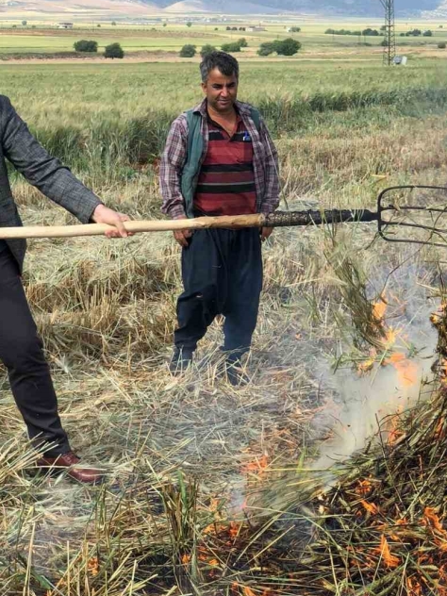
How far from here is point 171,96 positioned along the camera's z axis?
17159 mm

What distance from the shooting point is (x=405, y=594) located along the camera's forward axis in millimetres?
2852

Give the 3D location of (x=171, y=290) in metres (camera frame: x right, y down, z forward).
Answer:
(-0.36, -0.05, 6.24)

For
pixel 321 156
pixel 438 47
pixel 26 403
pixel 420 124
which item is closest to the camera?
pixel 26 403

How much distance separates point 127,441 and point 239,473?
0.62m

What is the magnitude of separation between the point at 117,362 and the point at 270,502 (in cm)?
204

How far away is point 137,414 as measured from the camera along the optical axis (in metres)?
4.37

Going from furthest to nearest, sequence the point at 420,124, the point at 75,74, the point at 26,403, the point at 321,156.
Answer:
1. the point at 75,74
2. the point at 420,124
3. the point at 321,156
4. the point at 26,403

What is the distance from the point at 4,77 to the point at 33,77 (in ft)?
3.09

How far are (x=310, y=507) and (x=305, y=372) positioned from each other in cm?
138

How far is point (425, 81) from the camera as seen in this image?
23.8 metres

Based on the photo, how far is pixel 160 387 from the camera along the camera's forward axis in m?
4.69

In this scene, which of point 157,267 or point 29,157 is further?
point 157,267

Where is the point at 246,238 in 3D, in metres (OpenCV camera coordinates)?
(0.12, -0.32, 4.83)

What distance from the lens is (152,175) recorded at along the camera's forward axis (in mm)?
10454

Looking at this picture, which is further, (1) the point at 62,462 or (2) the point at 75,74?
(2) the point at 75,74

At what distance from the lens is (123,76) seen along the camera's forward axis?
29414 mm

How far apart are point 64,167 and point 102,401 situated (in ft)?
4.26

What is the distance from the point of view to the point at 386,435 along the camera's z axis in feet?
11.7

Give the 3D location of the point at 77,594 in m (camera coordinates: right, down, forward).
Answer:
(-0.43, 0.88, 2.69)

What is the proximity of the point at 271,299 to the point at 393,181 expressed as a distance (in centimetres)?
399

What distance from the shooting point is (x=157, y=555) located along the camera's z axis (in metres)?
3.14

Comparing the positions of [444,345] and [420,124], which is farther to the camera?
[420,124]
